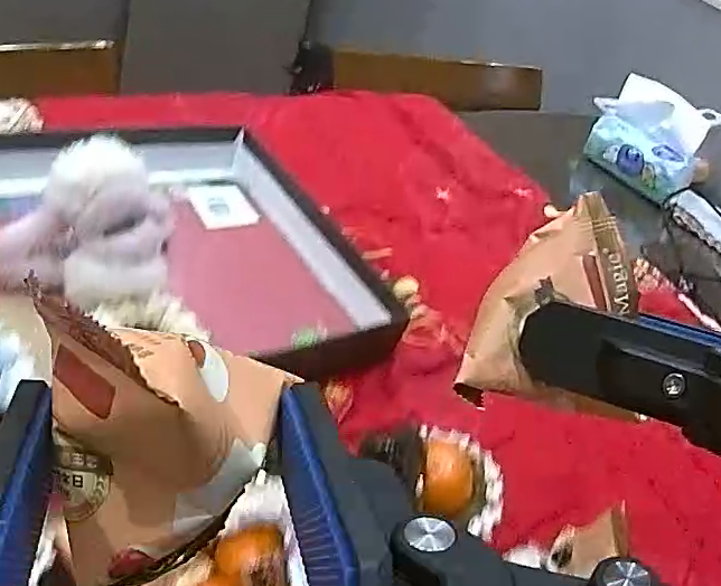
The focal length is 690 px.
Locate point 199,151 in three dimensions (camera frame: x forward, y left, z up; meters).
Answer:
(0.486, 0.116, 0.104)

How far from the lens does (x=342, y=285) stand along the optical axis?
43.8cm

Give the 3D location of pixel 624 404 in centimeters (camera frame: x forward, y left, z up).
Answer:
(14.5, -6.0, -2.5)

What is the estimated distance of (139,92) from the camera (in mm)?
1418

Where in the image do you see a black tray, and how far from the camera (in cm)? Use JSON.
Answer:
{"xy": [329, 239], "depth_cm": 44.5}

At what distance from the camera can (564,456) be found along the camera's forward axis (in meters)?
0.396

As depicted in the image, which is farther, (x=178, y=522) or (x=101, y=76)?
(x=101, y=76)

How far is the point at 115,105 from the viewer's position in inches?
22.17

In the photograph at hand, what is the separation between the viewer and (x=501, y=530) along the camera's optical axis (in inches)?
13.34

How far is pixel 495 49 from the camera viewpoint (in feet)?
4.117

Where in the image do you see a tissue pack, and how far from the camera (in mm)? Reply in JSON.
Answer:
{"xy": [642, 145], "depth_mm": 819}

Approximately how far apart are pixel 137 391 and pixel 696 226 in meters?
0.829

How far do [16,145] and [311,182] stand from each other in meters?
0.239

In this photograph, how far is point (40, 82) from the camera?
617 mm

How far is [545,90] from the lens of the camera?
1.181 metres

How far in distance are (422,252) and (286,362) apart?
0.209 meters

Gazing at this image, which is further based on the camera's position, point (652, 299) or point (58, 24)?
point (58, 24)

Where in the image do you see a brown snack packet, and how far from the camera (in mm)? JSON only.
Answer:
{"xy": [159, 391], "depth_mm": 102}

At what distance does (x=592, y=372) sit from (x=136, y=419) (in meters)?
0.099

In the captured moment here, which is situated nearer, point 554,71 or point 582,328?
point 582,328
